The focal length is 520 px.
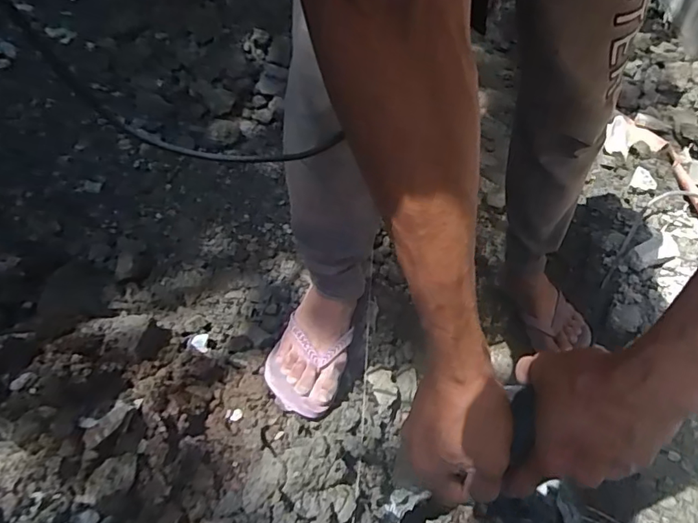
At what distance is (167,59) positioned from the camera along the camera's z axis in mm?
1222

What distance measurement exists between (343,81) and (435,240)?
95 mm

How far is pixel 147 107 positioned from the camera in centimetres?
110.9

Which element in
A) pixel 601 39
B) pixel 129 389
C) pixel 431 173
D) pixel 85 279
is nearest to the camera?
pixel 431 173

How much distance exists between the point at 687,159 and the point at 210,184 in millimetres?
947

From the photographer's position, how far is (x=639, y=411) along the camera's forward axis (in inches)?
10.61

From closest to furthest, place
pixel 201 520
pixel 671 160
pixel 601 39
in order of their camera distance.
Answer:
pixel 601 39 → pixel 201 520 → pixel 671 160

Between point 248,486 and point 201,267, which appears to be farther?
point 201,267

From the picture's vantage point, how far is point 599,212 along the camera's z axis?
954mm

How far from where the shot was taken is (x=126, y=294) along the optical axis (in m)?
0.823

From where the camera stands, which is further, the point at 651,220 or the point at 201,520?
the point at 651,220

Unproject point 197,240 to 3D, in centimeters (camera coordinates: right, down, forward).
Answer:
(-24.1, -3.5, 92.7)

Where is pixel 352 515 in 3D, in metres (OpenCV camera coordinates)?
(0.010, 0.307, 0.637)

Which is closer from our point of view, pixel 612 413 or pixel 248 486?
pixel 612 413

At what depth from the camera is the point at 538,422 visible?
1.041ft

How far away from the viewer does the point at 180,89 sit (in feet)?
3.765

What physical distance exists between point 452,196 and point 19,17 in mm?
1423

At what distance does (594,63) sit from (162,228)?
2.398 ft

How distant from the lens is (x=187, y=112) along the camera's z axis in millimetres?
1133

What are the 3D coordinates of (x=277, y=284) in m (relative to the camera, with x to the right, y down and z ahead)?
(-0.105, 0.037, 0.868)

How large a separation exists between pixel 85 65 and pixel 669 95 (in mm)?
1303

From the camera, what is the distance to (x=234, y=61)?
115.5cm

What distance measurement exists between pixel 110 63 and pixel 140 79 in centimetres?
10.1
